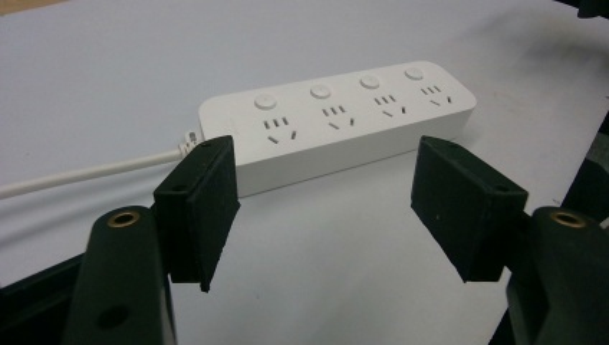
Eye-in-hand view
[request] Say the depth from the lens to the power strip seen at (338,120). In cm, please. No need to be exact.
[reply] The z-distance from the camera to the power strip seen at (338,120) is 21 centimetres.
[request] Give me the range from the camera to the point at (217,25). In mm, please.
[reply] The range from the camera to the point at (217,25) is 352 millimetres.
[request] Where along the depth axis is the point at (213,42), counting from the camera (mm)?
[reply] Relative to the camera, the point at (213,42) sits at a depth of 327 millimetres.
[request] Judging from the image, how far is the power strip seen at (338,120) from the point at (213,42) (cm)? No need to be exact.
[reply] A straight line from the power strip seen at (338,120) to the point at (213,42) would be 19 centimetres long.
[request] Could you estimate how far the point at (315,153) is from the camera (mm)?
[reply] The point at (315,153) is at a depth of 198 millimetres.
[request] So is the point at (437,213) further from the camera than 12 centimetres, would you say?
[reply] No
